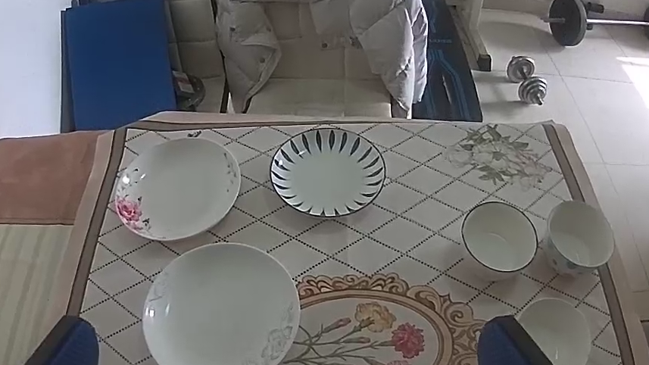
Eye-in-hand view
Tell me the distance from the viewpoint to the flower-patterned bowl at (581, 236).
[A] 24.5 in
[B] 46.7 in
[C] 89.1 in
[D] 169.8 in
A
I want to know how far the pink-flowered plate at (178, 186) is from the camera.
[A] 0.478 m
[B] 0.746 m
B
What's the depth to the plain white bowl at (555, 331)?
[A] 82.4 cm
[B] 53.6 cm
B
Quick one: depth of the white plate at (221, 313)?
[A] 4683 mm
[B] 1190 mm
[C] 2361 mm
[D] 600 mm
D
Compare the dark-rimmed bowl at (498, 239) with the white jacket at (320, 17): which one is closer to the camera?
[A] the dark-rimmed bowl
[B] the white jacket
A
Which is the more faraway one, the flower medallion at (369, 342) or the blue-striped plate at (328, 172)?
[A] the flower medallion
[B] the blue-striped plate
B
